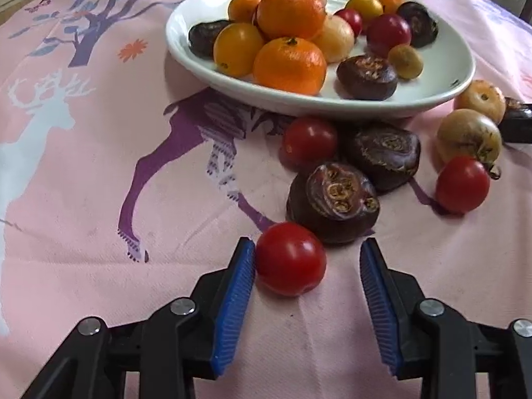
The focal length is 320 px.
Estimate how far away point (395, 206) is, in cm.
16.4
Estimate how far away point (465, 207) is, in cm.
15.3
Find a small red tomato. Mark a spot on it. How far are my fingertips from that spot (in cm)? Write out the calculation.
Where the fingertips would meet: pixel (307, 252), depth ≈ 13.1 cm
Small red tomato: pixel (290, 259), depth ≈ 11.6 cm
Forward = object depth - fingertip depth = 11.6 - 13.1 = -1.5 cm
Right of the fingertips ≈ -0.6 cm
Down from the fingertips ≈ -0.1 cm
Total distance = √(forward² + right² + down²) = √((-1.5)² + (-0.6)² + (-0.1)²) = 1.6 cm
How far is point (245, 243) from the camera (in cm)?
11.7
